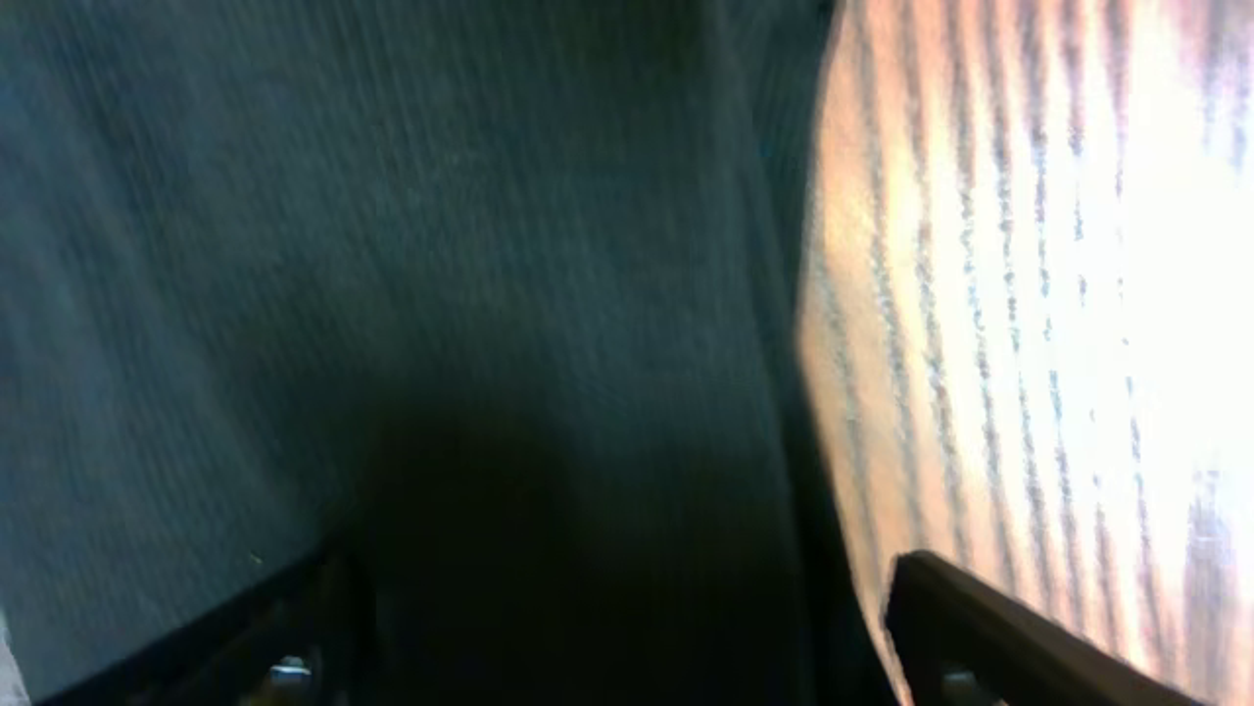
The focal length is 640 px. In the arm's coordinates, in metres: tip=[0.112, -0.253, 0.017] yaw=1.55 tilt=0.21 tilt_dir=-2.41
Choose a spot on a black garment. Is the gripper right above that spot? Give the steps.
Black garment: pixel (402, 224)
Spot straight below the gripper: (625, 560)
Offset right in the picture ≈ -0.033 m
Offset up in the picture ≈ 0.051 m
Picture right, in the arm's axes = (cos(yaw), sin(yaw)) = (cos(1.55), sin(1.55)) = (0.021, 1.000)
Picture up, in the arm's axes = (-sin(yaw), cos(yaw)) = (-1.000, 0.021)
Move = offset right · picture right + offset up · picture up = -0.033 · (0.021, 1.000) + 0.051 · (-1.000, 0.021) = (-0.052, -0.032) m
Goal = tip + move = (0.112, -0.253) + (-0.052, -0.032) = (0.060, -0.285) m
Length of the move = √((-0.052)² + (-0.032)²) = 0.061 m
Lined up (within 0.02 m)? 0.061 ≥ 0.02, so no
